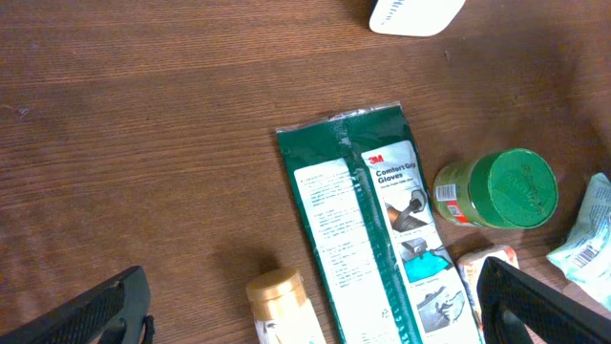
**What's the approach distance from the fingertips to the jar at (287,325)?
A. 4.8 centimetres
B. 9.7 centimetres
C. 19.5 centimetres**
B

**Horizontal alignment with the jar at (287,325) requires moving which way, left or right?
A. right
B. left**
B

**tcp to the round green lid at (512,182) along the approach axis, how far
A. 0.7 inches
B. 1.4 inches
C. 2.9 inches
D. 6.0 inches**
D

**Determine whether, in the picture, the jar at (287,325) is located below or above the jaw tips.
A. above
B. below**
B

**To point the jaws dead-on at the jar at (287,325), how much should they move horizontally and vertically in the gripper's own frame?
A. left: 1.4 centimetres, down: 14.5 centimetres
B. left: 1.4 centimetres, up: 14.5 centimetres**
A

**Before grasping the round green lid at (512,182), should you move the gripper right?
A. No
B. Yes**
B

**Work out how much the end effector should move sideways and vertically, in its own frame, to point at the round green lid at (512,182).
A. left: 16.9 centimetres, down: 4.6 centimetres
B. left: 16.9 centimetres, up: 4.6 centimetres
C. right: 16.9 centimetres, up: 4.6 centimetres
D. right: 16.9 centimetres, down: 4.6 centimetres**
D

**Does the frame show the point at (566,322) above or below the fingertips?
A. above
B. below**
B

